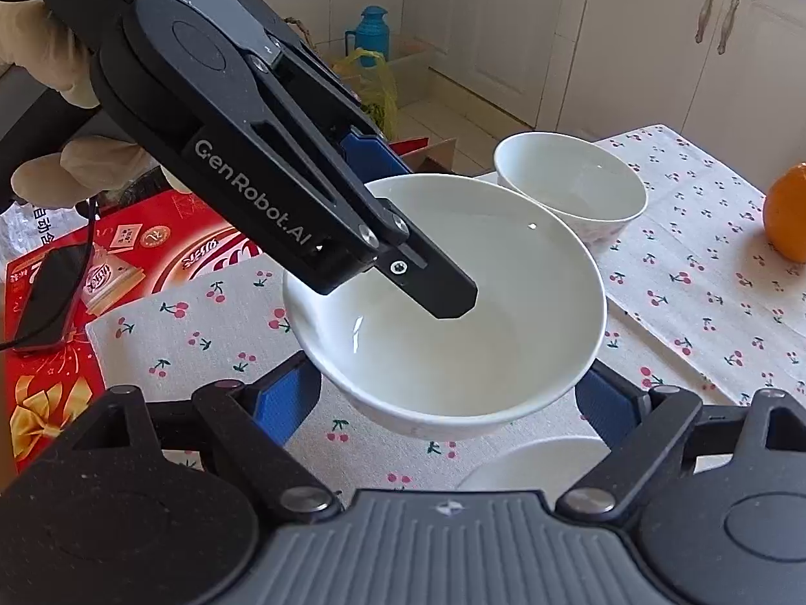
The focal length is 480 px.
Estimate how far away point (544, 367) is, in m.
0.149
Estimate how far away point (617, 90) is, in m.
1.187
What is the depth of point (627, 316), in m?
0.295
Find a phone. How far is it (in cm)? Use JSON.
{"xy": [64, 267], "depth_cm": 43.5}
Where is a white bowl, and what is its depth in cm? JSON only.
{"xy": [581, 182], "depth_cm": 35.9}
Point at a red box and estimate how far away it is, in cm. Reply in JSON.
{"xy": [150, 246], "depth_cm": 49.2}
